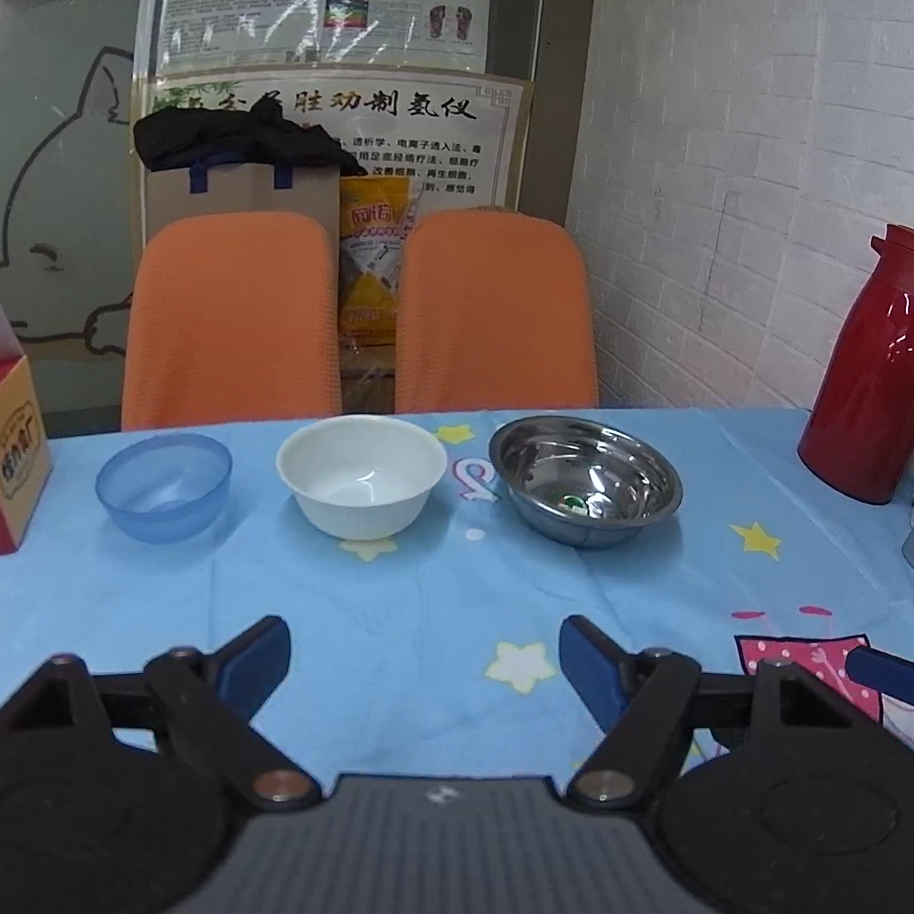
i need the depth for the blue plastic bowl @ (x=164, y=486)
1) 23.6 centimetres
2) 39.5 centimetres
2

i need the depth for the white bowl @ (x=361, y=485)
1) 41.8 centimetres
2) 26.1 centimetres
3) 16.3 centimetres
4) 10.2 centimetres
1

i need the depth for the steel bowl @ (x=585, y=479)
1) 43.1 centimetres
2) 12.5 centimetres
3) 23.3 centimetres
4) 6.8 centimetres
1

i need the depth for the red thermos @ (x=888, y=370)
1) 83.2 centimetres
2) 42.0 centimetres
2

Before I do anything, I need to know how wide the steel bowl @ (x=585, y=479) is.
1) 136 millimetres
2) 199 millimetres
1

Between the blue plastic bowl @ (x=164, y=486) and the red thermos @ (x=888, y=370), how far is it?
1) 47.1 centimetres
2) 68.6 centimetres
2

